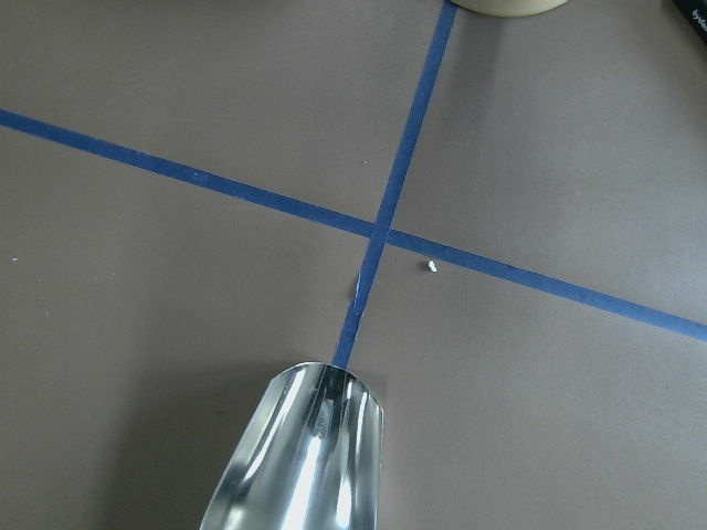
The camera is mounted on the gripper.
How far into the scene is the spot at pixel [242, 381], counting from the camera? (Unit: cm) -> 32.2 cm
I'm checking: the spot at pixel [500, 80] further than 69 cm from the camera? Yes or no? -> No
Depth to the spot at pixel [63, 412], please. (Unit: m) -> 0.318 m
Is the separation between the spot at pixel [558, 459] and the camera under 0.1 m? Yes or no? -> No
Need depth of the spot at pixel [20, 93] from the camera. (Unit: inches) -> 12.7 in
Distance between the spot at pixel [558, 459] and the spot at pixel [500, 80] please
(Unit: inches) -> 9.7 in
